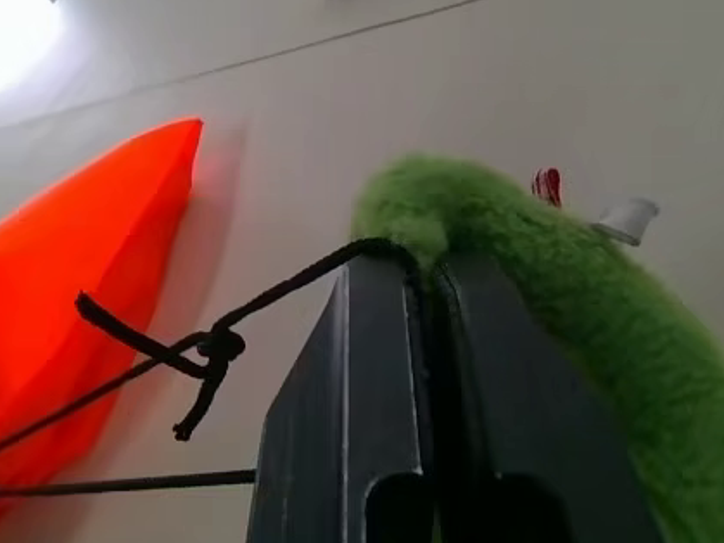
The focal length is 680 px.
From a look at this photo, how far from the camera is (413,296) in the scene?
8.4cm

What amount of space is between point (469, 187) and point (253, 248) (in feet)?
0.578

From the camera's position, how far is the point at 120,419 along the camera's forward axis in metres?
0.251

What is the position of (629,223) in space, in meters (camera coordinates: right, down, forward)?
(0.043, -0.008, 0.109)

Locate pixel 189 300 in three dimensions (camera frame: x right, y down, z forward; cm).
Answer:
(-6.7, 1.1, 26.8)

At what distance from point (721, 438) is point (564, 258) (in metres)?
0.029

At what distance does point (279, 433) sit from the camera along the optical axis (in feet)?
0.215

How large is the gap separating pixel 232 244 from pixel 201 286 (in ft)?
0.067

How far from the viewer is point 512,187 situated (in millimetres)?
96

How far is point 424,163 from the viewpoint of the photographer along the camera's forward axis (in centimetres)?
9.6

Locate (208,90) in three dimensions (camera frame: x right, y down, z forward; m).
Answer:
(-0.084, -0.100, 0.367)

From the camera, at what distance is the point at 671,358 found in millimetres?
90

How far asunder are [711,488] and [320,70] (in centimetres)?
26.1

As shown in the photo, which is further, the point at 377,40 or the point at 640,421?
the point at 377,40

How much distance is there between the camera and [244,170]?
11.74 inches

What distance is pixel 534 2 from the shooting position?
0.800 ft

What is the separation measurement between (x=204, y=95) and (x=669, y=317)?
1.050 ft

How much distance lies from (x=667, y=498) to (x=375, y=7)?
0.272 metres

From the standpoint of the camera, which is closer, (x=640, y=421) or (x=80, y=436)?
(x=640, y=421)

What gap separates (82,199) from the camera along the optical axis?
293 millimetres
